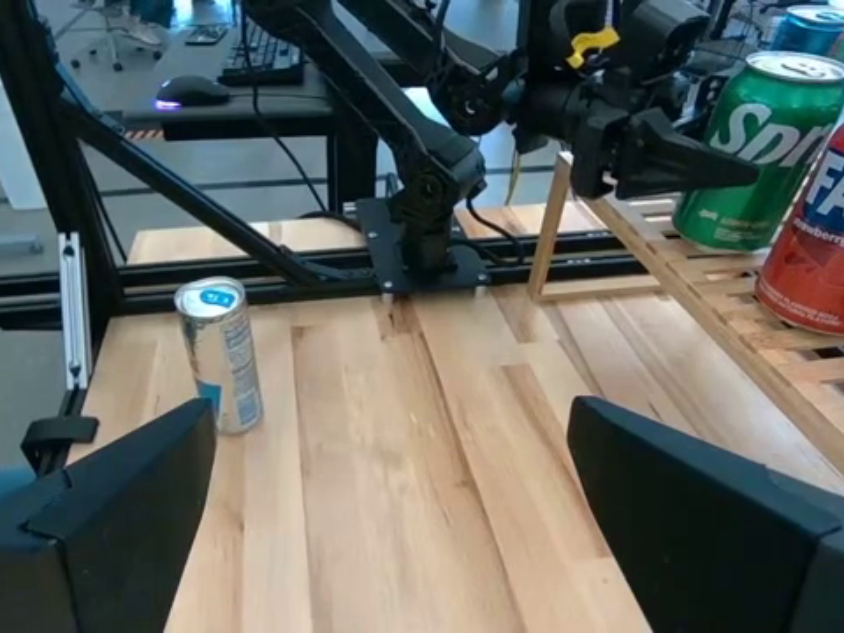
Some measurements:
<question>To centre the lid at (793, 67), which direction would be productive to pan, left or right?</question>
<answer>right</answer>
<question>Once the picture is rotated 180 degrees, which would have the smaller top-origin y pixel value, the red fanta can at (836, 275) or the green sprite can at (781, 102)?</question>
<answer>the red fanta can</answer>
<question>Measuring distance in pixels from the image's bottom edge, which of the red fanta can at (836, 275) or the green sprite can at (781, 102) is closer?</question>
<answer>the red fanta can</answer>
